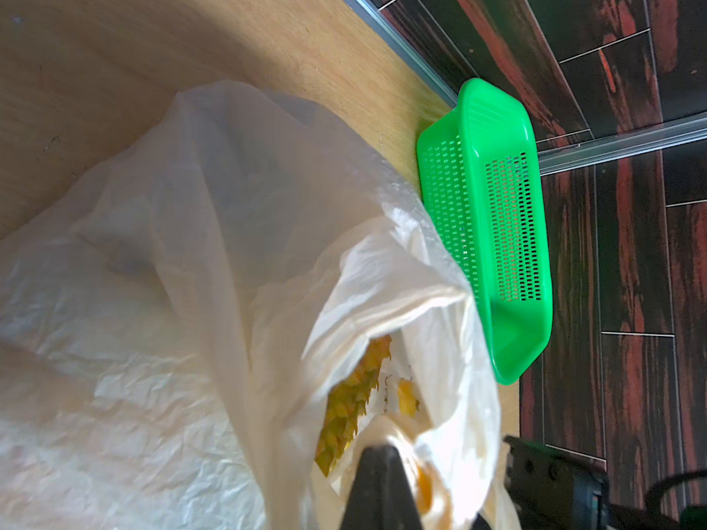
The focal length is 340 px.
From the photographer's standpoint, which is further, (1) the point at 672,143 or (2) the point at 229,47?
(1) the point at 672,143

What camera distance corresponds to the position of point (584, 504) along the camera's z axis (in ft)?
0.53

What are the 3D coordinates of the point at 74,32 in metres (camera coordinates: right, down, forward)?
(-0.175, -0.138, 0.229)

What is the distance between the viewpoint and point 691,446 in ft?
1.76

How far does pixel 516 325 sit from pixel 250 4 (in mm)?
568

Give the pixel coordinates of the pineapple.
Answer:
(349,403)

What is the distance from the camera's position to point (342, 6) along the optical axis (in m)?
0.40

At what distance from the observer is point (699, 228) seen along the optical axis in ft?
1.87

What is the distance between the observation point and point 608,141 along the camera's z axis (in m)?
0.66

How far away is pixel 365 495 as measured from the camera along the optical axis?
0.07 metres

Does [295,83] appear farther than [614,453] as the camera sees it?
No

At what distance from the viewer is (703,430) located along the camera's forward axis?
20.78 inches

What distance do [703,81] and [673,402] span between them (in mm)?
491

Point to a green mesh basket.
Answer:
(486,212)

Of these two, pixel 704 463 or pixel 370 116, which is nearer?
pixel 370 116

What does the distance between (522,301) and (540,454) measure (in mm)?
458

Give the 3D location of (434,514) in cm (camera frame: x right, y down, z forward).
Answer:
(2.5, 7.2, 10.3)

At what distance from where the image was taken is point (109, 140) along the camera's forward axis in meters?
0.24

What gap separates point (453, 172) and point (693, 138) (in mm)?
527
